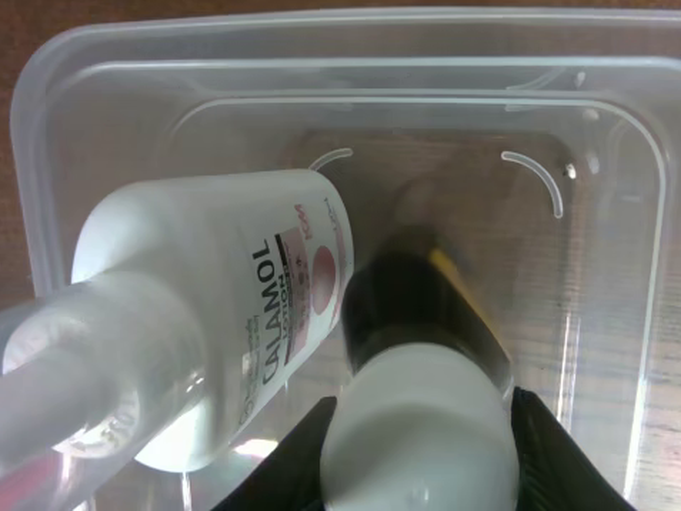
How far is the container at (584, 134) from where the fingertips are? 12.1 cm
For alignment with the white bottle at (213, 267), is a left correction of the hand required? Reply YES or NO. YES
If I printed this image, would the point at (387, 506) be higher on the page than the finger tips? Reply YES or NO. NO
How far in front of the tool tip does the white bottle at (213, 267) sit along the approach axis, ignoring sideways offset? 0.9 cm
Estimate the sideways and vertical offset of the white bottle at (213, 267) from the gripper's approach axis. left by 3.8 cm, up by 3.1 cm
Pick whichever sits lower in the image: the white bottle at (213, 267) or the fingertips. the fingertips
